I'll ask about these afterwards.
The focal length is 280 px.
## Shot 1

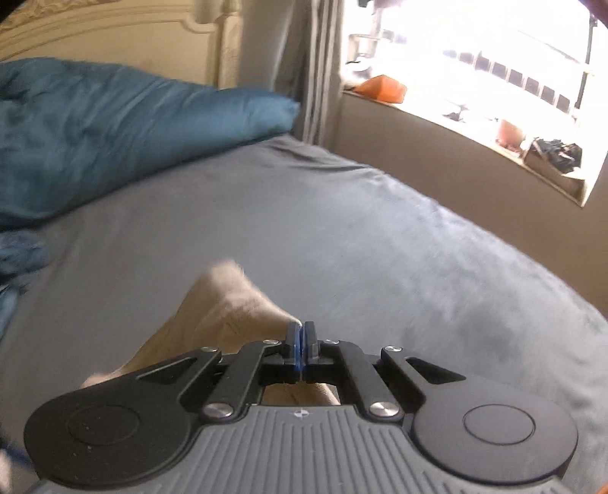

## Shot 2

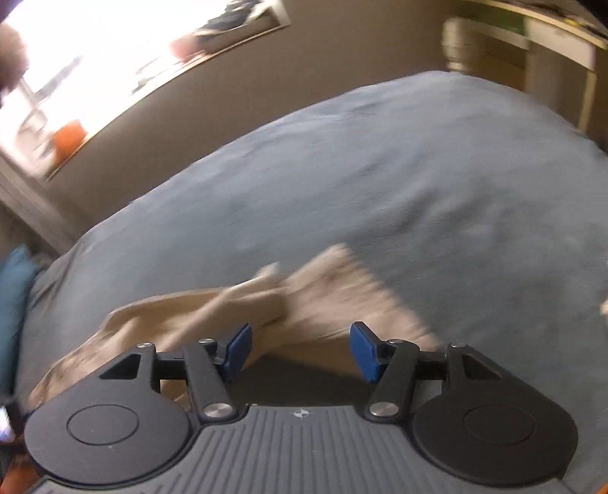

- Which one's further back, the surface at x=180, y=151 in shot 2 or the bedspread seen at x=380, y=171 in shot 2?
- the surface at x=180, y=151 in shot 2
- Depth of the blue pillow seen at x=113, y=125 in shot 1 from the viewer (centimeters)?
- 52.2cm
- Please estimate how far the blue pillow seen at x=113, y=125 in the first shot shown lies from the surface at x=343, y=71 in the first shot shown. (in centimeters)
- 115.7cm
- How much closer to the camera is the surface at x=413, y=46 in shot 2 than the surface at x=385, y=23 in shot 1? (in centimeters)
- 38.2cm
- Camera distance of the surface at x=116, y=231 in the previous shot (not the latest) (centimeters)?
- 44.4cm
